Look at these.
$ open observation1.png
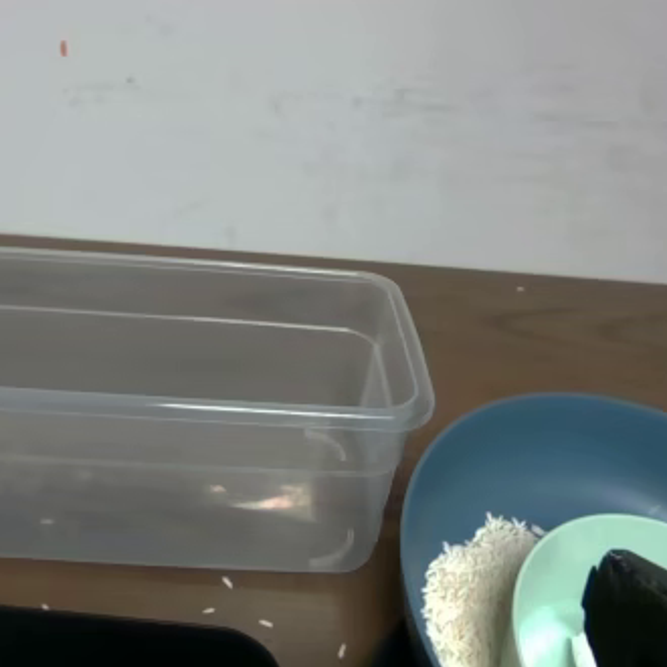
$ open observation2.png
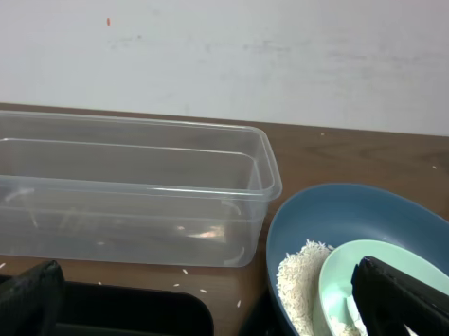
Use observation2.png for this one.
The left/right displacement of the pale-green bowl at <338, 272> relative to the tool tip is 11.1 centimetres to the right.
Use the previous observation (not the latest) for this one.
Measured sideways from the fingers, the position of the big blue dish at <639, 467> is 17.0 centimetres to the right.
